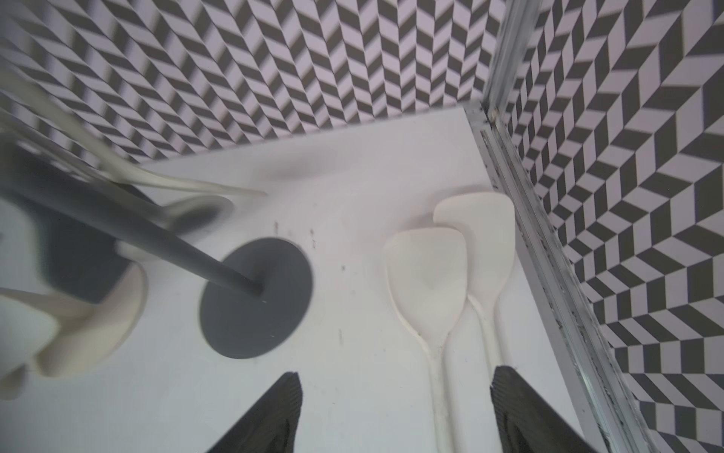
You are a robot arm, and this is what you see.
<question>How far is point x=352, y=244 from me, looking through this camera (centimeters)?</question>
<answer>33.3</answer>
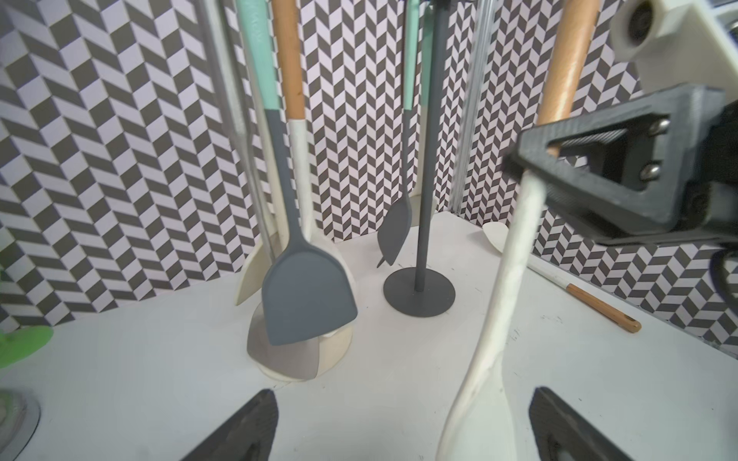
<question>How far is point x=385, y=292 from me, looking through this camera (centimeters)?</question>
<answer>47.9</answer>
